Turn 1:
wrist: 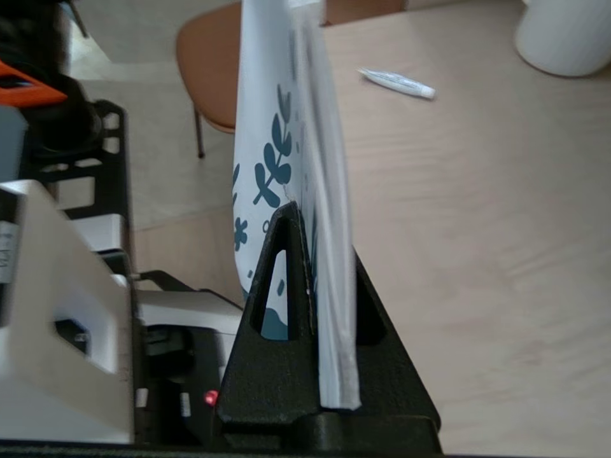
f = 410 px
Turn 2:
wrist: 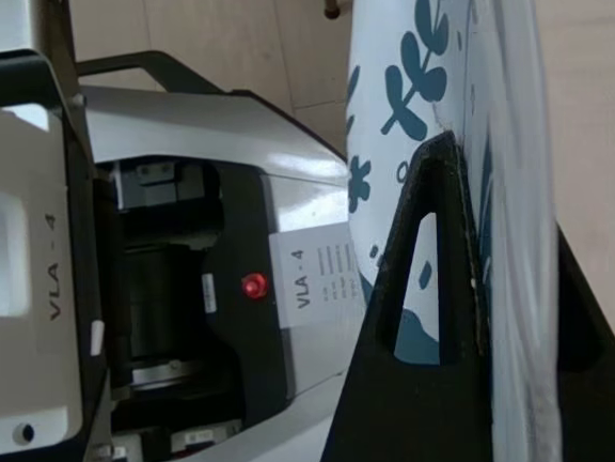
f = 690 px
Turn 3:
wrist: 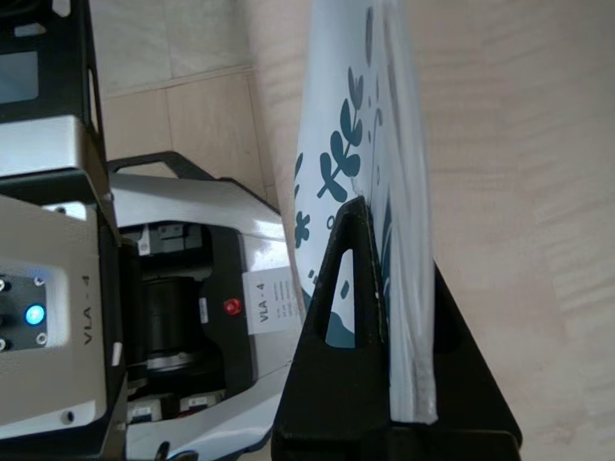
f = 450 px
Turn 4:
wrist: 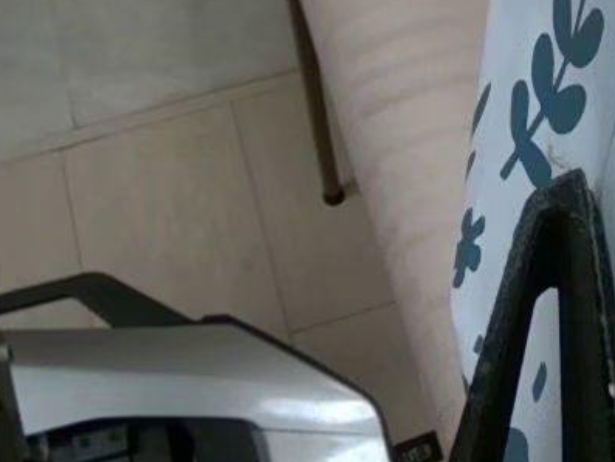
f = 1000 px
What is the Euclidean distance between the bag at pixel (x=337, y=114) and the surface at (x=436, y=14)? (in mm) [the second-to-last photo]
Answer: approximately 156 millimeters
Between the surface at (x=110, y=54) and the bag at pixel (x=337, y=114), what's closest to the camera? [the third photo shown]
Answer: the bag at pixel (x=337, y=114)
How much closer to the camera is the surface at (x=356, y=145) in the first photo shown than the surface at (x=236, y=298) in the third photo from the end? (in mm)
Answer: 430 millimeters
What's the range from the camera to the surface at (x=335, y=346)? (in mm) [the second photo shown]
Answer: approximately 780 millimeters
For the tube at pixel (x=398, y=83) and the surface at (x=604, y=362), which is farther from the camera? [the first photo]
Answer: the tube at pixel (x=398, y=83)
